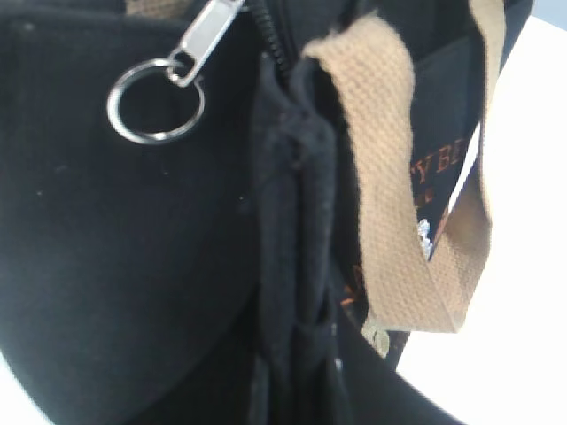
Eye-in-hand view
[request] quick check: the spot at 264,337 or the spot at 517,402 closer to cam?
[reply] The spot at 264,337
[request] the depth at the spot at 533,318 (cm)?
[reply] 27.1 centimeters
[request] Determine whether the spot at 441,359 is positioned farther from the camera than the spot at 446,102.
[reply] Yes
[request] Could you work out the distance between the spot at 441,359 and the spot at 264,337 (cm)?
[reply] 19.3 centimeters
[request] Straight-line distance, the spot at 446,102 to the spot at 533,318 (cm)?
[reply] 17.8 centimeters
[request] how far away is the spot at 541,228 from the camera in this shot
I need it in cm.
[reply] 31.9 centimeters
